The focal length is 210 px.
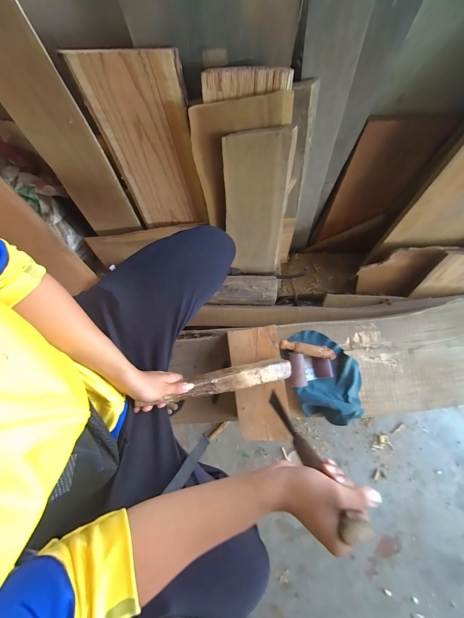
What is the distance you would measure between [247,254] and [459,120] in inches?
25.00

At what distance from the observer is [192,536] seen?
0.249 meters

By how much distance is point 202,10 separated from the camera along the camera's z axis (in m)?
0.437

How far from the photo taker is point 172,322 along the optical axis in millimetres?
426

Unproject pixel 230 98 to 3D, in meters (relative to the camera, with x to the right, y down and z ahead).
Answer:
(-0.004, -0.435, 0.431)

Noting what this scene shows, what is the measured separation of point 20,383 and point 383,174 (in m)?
0.974

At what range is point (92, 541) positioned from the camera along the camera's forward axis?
0.769ft

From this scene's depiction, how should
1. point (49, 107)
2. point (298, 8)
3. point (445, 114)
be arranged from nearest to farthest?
1. point (298, 8)
2. point (49, 107)
3. point (445, 114)

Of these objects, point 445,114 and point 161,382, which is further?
point 445,114

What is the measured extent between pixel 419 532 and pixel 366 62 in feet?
5.322

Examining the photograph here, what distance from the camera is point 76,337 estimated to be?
12.60 inches

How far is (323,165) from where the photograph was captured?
65.4 cm

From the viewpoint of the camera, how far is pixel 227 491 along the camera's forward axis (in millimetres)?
274

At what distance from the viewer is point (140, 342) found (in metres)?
0.414

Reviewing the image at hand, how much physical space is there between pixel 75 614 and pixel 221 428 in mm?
826

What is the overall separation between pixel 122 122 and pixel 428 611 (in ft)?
6.567

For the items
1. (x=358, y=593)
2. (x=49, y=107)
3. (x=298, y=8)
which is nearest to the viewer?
(x=298, y=8)

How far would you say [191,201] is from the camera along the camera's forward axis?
2.150ft

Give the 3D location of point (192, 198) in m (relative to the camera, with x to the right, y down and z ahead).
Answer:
(-0.122, -0.343, 0.645)

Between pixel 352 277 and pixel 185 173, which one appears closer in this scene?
pixel 185 173

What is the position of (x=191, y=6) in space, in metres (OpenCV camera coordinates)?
(-0.085, -0.633, 0.436)

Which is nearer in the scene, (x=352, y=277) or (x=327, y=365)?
(x=327, y=365)

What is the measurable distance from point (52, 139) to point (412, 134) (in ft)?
3.119
